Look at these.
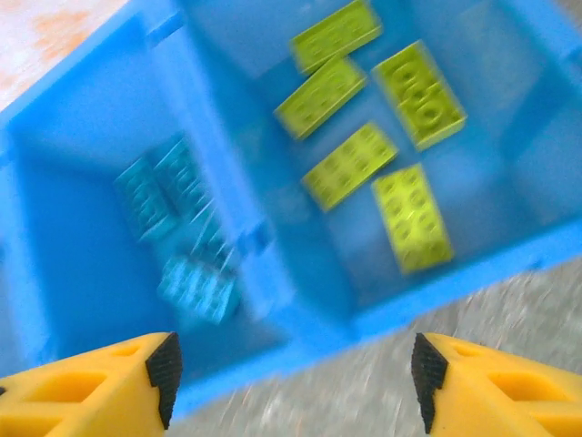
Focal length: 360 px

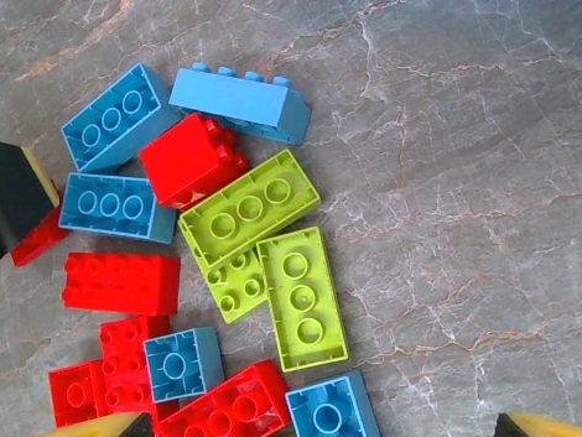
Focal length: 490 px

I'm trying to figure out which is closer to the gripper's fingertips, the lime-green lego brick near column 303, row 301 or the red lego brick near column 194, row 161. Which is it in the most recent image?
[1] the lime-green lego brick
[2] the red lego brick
1

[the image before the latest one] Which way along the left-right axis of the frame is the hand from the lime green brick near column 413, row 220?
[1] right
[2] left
2

